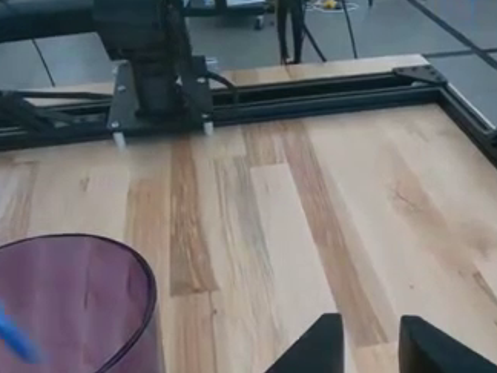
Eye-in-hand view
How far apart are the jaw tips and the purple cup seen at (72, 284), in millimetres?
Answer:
170
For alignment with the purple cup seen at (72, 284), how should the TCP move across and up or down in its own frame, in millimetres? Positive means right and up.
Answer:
[-125, -38]
